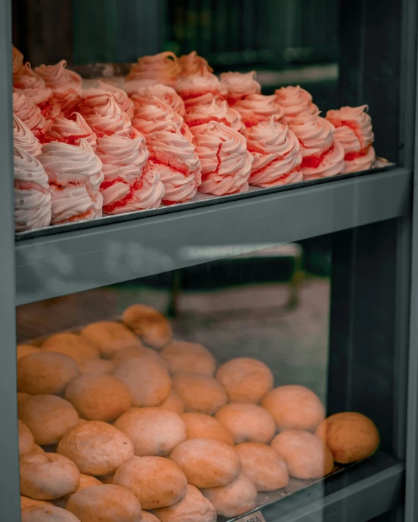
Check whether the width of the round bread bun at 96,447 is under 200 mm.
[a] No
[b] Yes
[b]
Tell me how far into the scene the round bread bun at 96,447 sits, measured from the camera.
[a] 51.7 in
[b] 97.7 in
[a]
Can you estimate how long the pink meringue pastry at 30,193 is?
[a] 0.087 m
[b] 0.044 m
[a]
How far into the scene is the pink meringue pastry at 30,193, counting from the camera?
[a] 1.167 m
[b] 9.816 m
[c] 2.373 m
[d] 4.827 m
[a]
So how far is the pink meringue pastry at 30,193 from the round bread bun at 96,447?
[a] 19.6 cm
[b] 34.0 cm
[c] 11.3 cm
[b]
